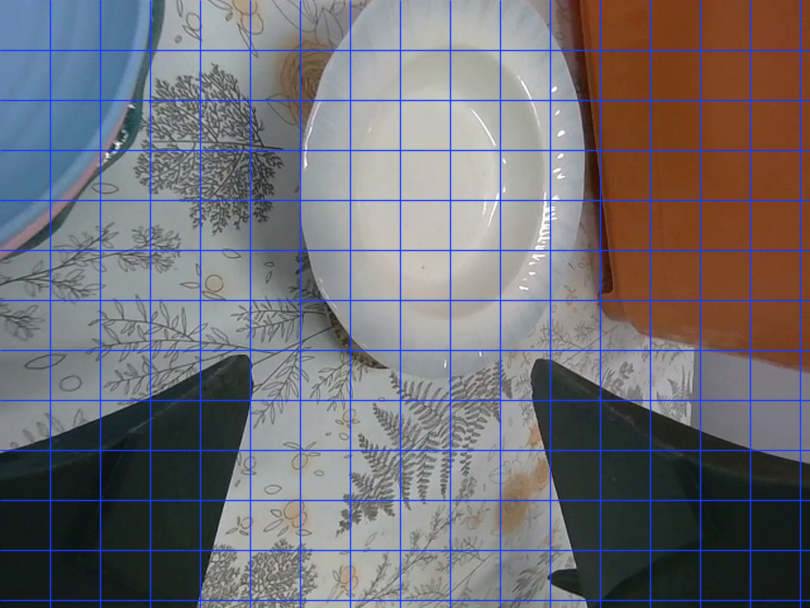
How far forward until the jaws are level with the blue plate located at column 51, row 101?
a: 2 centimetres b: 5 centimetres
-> b
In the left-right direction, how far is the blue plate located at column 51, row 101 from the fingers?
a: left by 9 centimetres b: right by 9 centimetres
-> a
